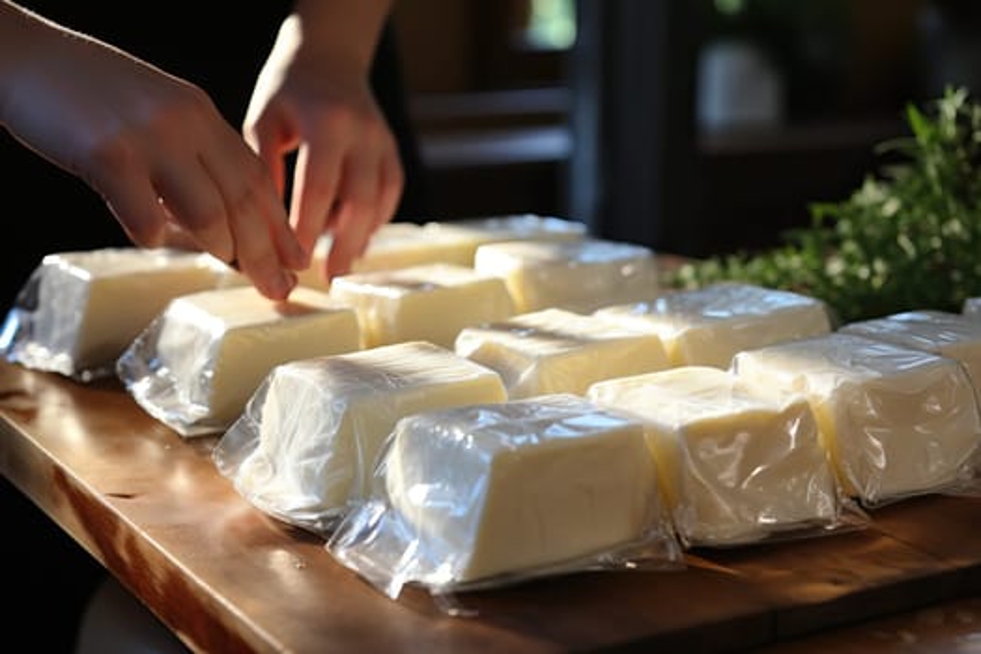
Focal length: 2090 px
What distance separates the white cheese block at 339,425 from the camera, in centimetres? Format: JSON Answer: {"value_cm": 74.9}
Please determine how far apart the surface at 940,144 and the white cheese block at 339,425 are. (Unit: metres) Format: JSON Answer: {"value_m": 0.398}
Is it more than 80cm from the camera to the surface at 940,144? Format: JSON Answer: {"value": true}
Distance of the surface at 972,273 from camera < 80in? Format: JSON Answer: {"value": true}
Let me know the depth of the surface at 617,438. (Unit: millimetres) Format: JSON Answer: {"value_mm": 708}
